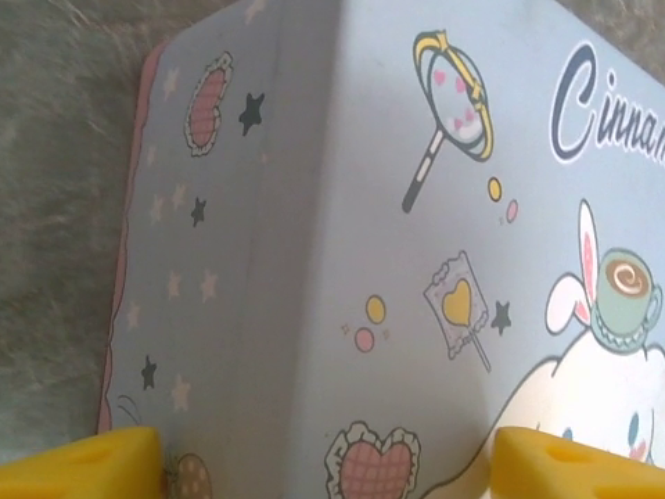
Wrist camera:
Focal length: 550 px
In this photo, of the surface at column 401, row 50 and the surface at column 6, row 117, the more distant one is the surface at column 6, row 117.
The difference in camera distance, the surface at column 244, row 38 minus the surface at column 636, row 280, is -0.04 m.
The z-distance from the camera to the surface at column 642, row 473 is 0.07 m.
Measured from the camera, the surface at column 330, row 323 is 0.07 m away.
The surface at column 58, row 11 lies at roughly 0.11 m from the camera.
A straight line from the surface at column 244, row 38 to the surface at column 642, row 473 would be 0.09 m long.
